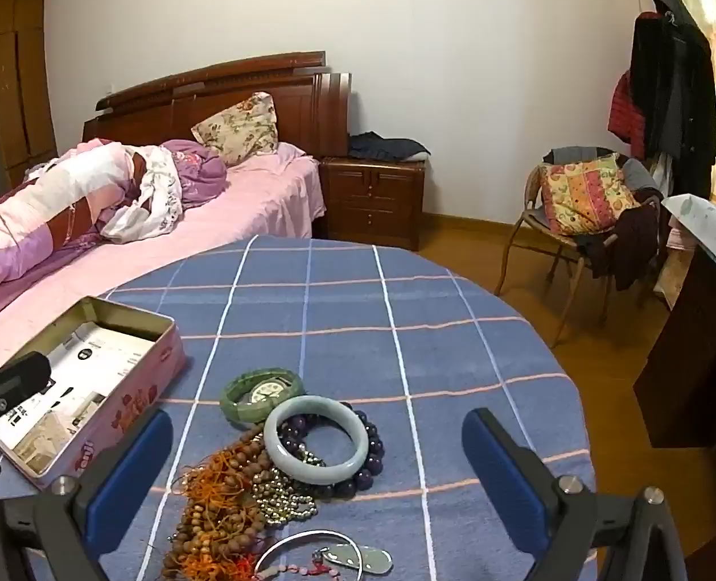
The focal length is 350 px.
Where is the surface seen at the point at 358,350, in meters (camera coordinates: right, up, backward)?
(0.001, -0.057, -0.332)

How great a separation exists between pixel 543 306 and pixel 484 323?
4.288 ft

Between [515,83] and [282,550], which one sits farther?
[515,83]

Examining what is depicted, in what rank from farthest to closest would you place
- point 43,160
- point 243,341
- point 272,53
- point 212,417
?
point 43,160
point 272,53
point 243,341
point 212,417

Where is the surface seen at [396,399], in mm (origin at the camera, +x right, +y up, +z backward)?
(34, -91, -282)

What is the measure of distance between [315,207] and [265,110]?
625mm

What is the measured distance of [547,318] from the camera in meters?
1.379

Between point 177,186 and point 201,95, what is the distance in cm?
108.8

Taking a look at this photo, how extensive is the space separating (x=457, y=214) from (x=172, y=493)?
2155mm

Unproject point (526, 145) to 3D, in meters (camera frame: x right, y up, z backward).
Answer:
(1.035, 0.874, -1.809)

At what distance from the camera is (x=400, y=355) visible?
0.326 m

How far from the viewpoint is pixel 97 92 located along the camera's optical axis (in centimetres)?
182.9

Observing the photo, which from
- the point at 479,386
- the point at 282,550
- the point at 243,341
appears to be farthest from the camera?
the point at 243,341

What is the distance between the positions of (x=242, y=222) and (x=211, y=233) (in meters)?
0.120

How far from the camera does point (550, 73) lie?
5.033 feet

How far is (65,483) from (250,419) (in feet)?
0.651

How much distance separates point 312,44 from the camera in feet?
5.431

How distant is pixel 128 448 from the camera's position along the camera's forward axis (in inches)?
2.72

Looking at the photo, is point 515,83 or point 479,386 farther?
point 515,83

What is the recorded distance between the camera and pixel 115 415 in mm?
206

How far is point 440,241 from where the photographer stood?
6.501ft

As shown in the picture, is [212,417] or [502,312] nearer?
[212,417]

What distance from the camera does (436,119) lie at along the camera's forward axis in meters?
1.827
